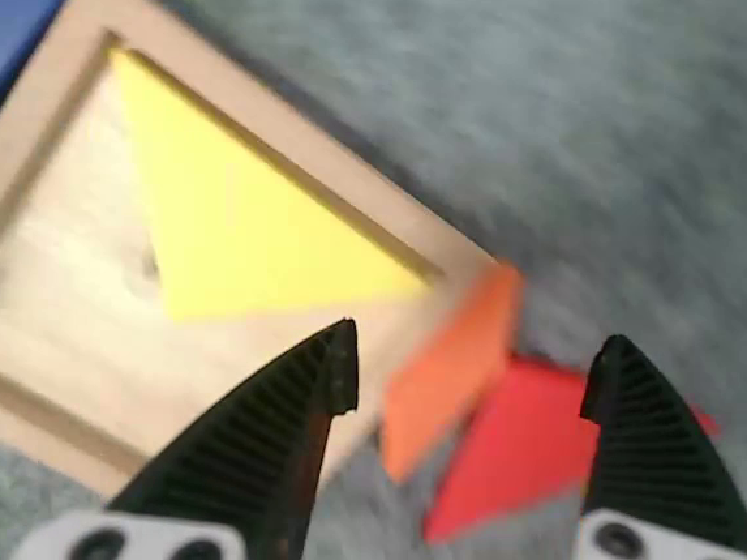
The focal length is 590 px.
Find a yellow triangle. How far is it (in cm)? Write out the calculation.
Position in the image: (243, 240)
Edges: (165, 301), (272, 164)
Size in pixels = sqrt((272 - 165)**2 + (301 - 164)**2) = 174 px
Actual size ~ 4.7 cm
Distance = focal length * actual size / size in pixels = 590 * 4.7 / 174 = 15.9 cm
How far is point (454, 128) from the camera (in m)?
0.159
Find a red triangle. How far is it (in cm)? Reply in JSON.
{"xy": [527, 449], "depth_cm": 17.9}
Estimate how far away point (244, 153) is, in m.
0.146
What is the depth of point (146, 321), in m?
0.168
